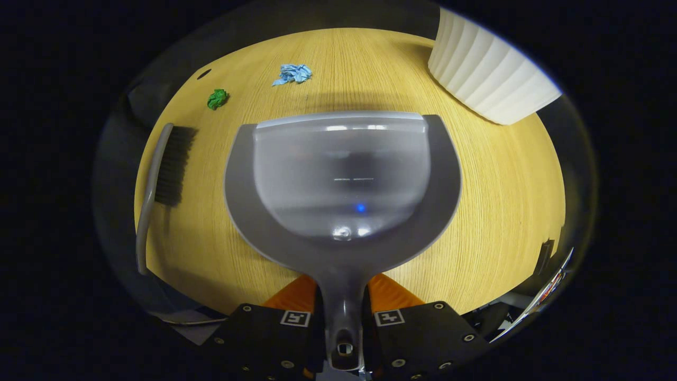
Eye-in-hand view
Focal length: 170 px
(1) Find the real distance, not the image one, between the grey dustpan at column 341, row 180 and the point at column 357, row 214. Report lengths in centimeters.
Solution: 3.7 cm
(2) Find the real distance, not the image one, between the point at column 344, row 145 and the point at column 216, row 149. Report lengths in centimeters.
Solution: 17.0 cm
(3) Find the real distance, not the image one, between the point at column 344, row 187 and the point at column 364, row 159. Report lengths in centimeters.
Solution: 3.6 cm
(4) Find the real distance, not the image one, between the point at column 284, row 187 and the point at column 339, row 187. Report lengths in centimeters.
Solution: 5.2 cm
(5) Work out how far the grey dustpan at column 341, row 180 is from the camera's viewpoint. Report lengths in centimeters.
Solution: 15.7 cm
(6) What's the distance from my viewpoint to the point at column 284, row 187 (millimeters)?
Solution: 160 mm
